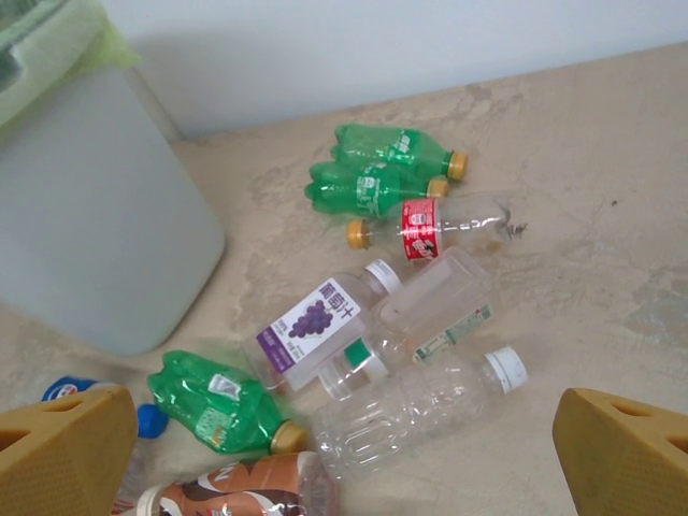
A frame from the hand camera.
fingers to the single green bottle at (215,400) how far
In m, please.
0.31 meters.

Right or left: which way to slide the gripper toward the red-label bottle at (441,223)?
Right.

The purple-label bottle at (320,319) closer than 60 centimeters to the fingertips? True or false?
True.

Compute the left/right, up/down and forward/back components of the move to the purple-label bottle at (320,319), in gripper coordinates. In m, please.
Left: 0.02 meters, then down: 0.16 meters, then forward: 0.25 meters.

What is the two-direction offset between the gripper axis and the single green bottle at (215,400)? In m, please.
Left: 0.11 meters, then down: 0.21 meters.

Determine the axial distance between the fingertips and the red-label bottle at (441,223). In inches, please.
12 inches.

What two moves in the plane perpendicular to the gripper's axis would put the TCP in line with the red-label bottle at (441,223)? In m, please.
Right: 0.09 meters, then down: 0.08 meters.

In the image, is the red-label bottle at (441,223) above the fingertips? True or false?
True.

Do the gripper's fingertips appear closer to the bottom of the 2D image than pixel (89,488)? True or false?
False.

